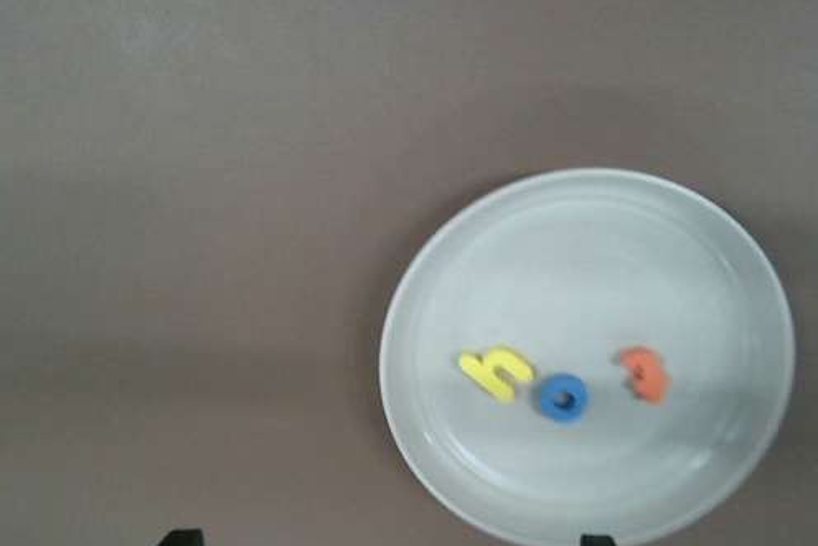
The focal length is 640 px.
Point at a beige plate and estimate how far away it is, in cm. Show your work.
Location: (587, 215)
Edge pixels: (380, 377), (793, 341)
Size in the image = sqrt((793 - 380)^2 + (377 - 341)^2) = 415 px
True size ≈ 19.8 cm
Distance = focal length * true size / size in the image = 640 * 19.8 / 415 = 30.5 cm
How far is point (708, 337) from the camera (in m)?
0.319
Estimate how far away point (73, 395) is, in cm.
35.9
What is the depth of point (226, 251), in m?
0.329
